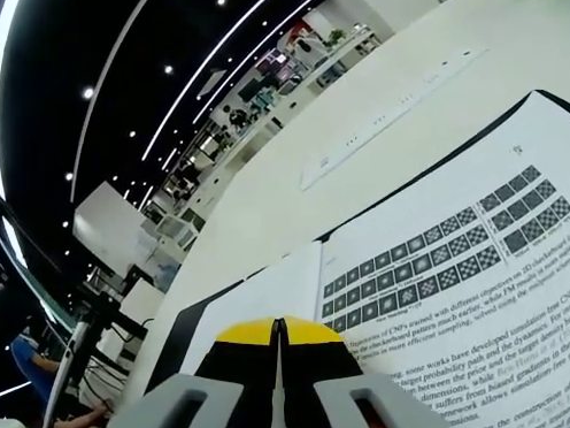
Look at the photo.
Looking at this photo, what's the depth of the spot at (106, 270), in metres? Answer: 3.994 metres
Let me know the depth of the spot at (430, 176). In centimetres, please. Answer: 12.9 centimetres
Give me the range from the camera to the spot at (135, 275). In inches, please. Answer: 143.6 inches
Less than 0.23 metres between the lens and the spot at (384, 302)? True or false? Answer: true
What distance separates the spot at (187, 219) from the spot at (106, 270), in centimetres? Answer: 283.7 centimetres
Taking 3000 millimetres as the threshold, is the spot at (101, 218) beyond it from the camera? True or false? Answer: true
